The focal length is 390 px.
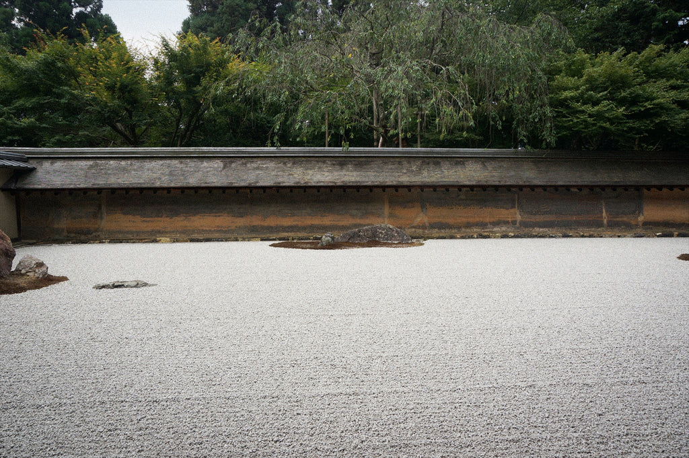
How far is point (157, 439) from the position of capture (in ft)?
6.15

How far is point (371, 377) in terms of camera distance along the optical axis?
252 centimetres

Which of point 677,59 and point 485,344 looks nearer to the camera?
point 485,344

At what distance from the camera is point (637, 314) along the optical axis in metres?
3.87

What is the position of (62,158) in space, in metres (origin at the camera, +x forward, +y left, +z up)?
(11.74, 8.48, 2.13)

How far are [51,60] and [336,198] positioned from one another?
546 inches

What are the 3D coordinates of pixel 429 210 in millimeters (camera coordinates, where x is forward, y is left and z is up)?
(11953, -2610, 578)

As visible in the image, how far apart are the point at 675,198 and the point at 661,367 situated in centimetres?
1266

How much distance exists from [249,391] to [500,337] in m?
2.07

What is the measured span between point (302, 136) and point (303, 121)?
1.70 meters

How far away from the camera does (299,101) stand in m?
13.1

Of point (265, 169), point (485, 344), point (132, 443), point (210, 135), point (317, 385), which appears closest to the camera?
point (132, 443)

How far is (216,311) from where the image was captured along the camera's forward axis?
412cm

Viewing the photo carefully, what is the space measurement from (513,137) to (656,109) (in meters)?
4.43

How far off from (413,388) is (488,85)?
12388 mm

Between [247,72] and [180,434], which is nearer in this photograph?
[180,434]

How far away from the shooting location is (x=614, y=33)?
647 inches

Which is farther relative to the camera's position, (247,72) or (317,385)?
(247,72)

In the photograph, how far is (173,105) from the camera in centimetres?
1755

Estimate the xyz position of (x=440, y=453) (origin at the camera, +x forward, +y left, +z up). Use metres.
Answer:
(1.75, -0.43, -1.01)

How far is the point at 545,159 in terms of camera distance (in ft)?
41.3

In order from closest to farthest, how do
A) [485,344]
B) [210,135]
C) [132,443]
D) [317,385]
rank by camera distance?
1. [132,443]
2. [317,385]
3. [485,344]
4. [210,135]

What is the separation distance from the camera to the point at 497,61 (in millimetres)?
11805
